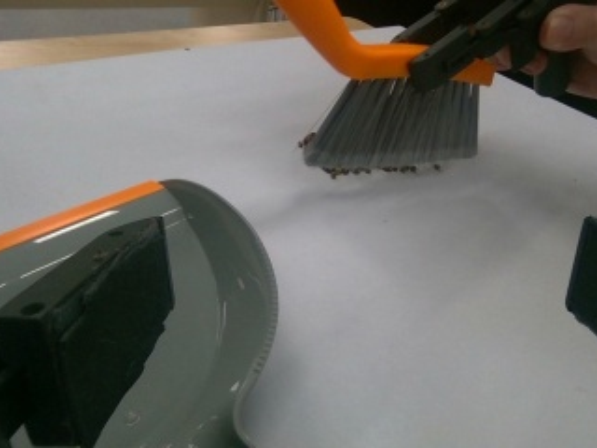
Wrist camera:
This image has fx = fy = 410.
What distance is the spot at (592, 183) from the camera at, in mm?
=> 367
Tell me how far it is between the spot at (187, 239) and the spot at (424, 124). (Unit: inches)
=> 6.6
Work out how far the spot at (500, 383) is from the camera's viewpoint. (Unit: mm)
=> 191
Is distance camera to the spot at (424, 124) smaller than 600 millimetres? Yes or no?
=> Yes.
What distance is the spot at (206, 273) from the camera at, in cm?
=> 20.9
